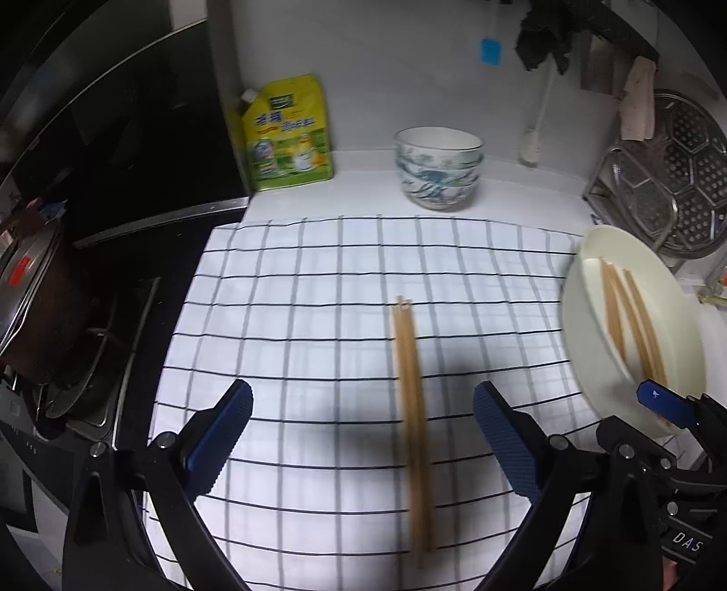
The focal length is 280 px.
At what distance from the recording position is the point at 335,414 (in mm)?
224

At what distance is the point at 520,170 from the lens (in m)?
0.421

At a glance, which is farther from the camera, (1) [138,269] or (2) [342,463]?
(1) [138,269]

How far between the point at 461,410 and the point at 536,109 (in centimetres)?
48.6

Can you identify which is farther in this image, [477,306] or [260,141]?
[260,141]

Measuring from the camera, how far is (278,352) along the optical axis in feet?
0.835

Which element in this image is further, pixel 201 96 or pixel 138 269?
pixel 138 269

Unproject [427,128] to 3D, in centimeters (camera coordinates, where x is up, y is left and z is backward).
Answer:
(26.0, -9.5, -34.5)

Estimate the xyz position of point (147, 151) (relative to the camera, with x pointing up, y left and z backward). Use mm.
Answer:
(232, 326, -278)

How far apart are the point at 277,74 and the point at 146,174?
0.258 m

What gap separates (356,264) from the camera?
12.30 inches

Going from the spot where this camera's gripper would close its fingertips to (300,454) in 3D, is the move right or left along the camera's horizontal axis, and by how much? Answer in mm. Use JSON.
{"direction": "left", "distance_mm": 51}

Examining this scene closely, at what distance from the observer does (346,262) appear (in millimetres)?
314

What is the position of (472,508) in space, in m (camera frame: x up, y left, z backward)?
(-0.170, -0.091, -0.173)

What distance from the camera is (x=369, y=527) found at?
0.169 m

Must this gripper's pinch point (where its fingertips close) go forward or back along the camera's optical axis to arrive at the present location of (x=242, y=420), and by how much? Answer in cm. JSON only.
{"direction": "back", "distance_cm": 3.4}

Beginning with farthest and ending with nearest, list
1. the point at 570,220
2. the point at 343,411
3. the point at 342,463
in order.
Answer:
1. the point at 570,220
2. the point at 343,411
3. the point at 342,463

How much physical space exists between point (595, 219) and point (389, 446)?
574mm

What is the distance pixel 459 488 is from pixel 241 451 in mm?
187

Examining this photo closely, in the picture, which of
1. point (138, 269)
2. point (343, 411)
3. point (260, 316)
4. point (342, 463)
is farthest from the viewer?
point (138, 269)

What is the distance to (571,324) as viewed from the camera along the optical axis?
0.235 m

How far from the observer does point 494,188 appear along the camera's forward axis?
0.425 meters

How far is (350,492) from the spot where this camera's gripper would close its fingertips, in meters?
0.128

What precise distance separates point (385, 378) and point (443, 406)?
0.191 ft

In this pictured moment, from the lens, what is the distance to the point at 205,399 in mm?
221

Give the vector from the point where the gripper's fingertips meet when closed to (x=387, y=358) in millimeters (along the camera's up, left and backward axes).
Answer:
(-15, -23, -122)

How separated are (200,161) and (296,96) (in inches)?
6.77
